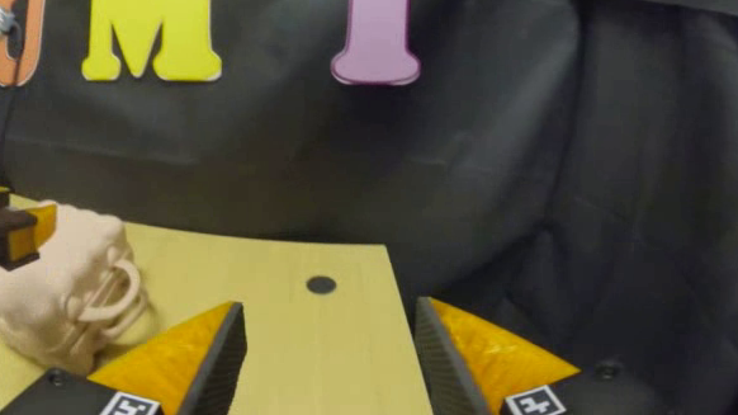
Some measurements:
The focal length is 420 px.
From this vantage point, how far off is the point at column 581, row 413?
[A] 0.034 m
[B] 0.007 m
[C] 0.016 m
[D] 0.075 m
D
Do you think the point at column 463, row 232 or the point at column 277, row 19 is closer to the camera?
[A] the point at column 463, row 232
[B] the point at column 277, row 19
B
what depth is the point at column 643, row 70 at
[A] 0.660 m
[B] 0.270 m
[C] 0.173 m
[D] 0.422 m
A
